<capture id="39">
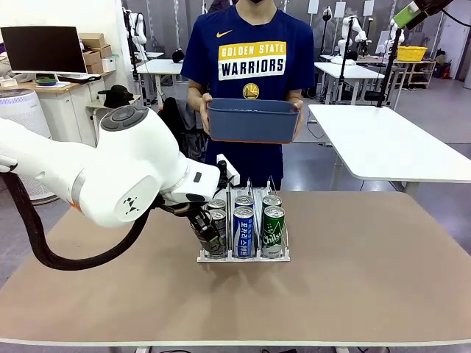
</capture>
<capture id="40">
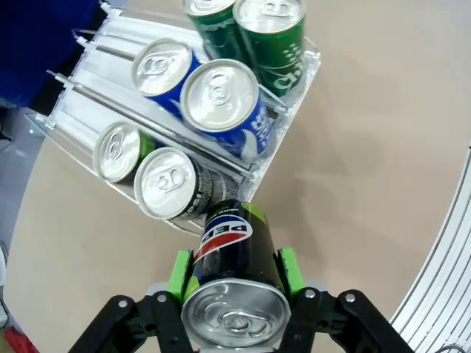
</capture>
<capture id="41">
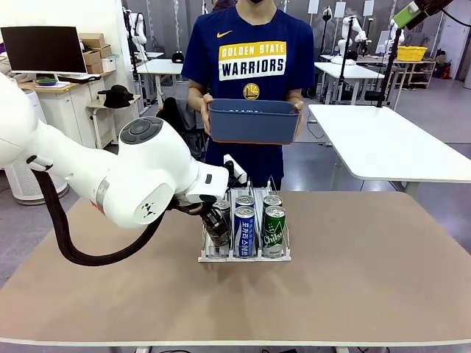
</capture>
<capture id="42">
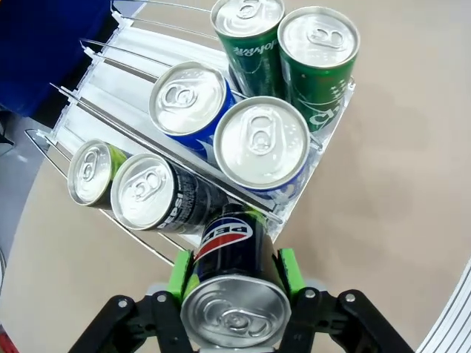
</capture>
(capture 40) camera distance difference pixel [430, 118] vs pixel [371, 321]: 17.4 centimetres
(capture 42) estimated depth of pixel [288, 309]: 11.0 centimetres
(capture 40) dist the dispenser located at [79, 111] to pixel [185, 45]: 28.7 centimetres
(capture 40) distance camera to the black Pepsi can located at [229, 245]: 13.6 centimetres
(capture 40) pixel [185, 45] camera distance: 18.0 centimetres
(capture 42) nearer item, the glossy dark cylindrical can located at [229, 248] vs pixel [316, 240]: the glossy dark cylindrical can located at [229, 248]
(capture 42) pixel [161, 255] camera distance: 29.2 centimetres
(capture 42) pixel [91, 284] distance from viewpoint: 30.7 centimetres
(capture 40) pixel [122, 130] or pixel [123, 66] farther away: pixel [123, 66]
